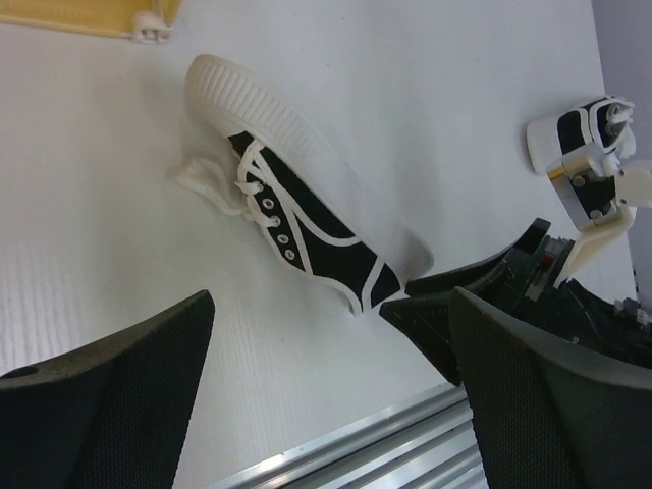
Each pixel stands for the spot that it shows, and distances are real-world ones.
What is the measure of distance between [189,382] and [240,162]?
18.3cm

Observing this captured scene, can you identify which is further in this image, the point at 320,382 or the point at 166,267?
the point at 320,382

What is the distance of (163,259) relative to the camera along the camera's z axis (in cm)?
30.1

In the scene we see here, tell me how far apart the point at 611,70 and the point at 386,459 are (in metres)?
0.789

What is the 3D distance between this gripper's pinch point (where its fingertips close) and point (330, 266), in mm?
166

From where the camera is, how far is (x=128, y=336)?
0.320 ft

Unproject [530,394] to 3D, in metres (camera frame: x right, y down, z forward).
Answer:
(0.043, 0.032, 0.086)

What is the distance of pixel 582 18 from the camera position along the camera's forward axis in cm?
66.4

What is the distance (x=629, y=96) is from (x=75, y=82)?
0.857 m

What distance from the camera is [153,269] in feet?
0.975

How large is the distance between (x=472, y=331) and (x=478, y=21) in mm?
532

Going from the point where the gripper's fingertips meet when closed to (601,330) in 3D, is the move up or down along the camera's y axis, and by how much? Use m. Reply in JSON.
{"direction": "down", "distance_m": 0.029}

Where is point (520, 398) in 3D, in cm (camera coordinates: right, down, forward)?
(4.3, 3.5, 9.1)

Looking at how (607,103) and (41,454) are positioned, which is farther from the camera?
(607,103)

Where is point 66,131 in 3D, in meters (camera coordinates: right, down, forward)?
(-0.185, -0.080, 0.276)

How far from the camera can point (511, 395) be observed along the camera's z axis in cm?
9.4

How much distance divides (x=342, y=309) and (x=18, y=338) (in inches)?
9.65

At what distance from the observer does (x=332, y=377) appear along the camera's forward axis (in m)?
0.366

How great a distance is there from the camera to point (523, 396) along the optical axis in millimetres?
89

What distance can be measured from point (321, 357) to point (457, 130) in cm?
31.3

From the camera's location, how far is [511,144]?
0.533 m

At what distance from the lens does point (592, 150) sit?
202 mm

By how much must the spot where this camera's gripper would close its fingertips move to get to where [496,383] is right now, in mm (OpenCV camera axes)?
(45, 17, -46)

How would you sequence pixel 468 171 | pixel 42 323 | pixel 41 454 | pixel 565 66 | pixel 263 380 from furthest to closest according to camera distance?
pixel 565 66 > pixel 468 171 > pixel 263 380 > pixel 42 323 > pixel 41 454

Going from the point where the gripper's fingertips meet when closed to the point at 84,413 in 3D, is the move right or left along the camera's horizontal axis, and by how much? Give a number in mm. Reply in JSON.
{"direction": "left", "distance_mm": 44}

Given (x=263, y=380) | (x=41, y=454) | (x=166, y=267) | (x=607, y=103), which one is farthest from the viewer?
(x=607, y=103)
